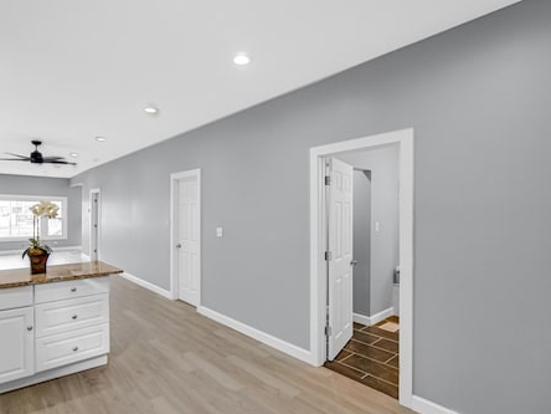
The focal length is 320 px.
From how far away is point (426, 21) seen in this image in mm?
2224

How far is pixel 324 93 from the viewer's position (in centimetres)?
303

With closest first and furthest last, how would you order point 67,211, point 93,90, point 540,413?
point 540,413
point 93,90
point 67,211

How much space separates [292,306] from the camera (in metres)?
3.24

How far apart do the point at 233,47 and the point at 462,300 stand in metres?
2.37

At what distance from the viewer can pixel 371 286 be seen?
426cm

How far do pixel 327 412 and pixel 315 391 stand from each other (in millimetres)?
274

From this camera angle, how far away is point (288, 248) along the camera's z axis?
3.30 meters

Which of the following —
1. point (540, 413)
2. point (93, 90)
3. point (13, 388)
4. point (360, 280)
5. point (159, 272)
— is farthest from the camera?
point (159, 272)

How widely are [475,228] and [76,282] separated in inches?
122

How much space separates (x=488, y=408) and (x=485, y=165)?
4.92 feet

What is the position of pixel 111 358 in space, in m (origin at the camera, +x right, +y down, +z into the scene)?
(-1.61, 1.48, 2.97)

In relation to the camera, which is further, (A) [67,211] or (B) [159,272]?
(A) [67,211]

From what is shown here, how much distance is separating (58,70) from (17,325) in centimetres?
215

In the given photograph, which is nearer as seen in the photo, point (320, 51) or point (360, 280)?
point (320, 51)

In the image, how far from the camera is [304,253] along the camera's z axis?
3.16 meters

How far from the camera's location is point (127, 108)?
3.73 metres

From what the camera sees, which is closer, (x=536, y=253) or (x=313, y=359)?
(x=536, y=253)

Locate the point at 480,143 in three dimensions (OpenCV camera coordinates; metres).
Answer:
(1.27, -0.39, 2.18)

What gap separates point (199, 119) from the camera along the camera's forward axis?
418 centimetres

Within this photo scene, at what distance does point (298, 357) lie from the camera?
3.15 meters

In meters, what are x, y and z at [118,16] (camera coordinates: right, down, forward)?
(-1.00, -1.20, 2.00)

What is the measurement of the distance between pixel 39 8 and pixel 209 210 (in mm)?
2791
